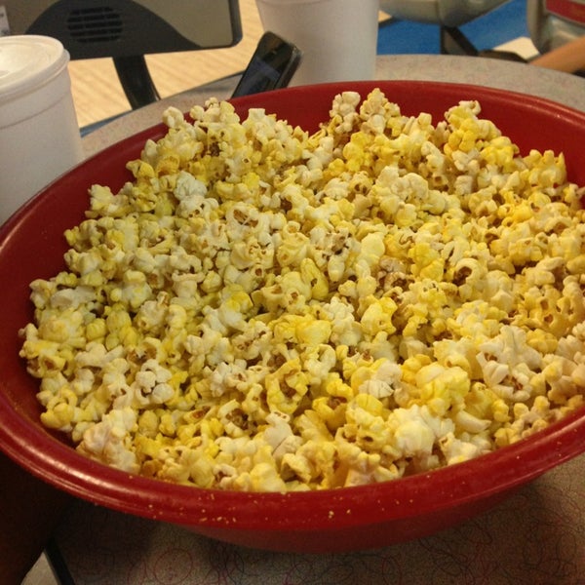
> How wide is the yellow popcorn kernel located at (x=286, y=387) where the fingers would close on it (cm)? Don't use digits.
Two centimetres
